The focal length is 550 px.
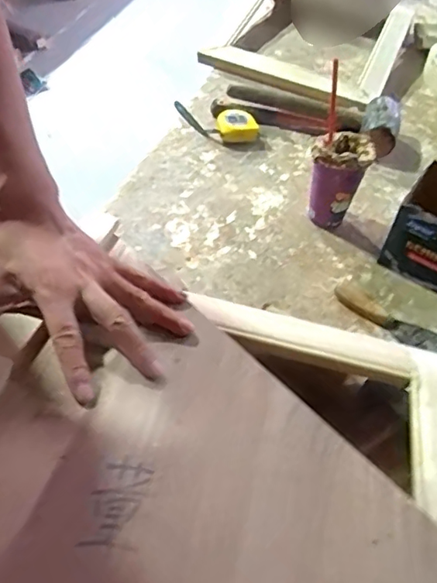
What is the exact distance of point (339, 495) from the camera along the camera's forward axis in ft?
1.257

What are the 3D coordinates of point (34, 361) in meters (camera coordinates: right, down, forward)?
(-0.146, 0.056, 0.449)

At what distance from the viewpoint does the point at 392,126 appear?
0.868 meters

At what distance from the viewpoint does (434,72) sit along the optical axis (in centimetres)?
97.5

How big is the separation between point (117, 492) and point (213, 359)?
0.453 feet

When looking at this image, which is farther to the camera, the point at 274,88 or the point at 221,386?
the point at 274,88

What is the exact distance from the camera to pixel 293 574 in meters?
0.341

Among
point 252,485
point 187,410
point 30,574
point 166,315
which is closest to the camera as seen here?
point 30,574

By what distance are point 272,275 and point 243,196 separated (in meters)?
0.160

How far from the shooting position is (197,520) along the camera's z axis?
363 mm

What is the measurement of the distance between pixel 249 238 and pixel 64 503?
0.488 m

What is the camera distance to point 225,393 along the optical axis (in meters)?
0.442

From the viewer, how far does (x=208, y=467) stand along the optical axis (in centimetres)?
39.1

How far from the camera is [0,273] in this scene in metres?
0.468

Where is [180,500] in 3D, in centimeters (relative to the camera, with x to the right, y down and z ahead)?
(-2.5, 14.1, 37.3)

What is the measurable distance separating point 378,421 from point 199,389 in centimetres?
23.8

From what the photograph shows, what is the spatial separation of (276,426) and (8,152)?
311 mm

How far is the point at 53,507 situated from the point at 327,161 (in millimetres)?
521

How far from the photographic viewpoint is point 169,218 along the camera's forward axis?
795mm

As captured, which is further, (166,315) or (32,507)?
(166,315)

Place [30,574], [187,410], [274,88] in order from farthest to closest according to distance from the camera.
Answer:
1. [274,88]
2. [187,410]
3. [30,574]

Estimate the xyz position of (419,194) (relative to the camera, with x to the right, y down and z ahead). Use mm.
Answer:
(298, -144, 788)

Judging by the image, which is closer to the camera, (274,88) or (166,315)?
(166,315)
